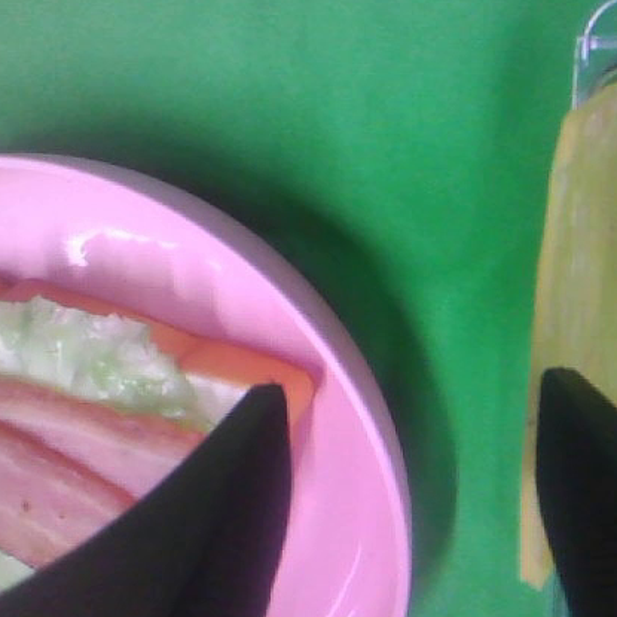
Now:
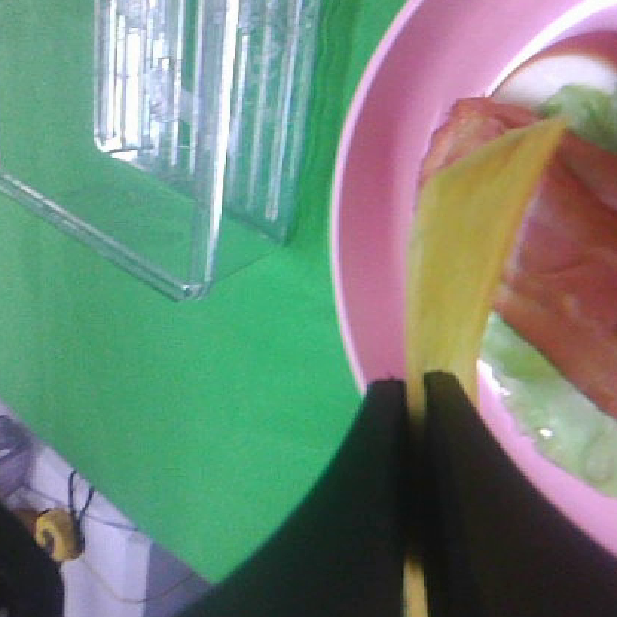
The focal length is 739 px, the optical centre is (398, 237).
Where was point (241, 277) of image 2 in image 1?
out of view
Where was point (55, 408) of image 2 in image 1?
out of view
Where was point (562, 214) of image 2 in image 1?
out of view
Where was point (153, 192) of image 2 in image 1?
out of view
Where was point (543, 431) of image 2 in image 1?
hidden
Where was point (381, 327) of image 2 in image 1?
out of view
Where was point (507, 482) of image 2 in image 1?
on the gripper
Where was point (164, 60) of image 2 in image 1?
out of view
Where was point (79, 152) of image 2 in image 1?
out of view
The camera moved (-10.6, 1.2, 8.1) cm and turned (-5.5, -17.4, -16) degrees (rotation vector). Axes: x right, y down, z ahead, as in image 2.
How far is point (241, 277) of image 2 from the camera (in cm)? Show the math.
Match in image 1: out of view, so can't triangulate
Estimated depth: about 30.4 cm
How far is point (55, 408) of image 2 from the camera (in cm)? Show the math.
Match in image 1: out of view, so can't triangulate
Estimated depth: about 43.1 cm
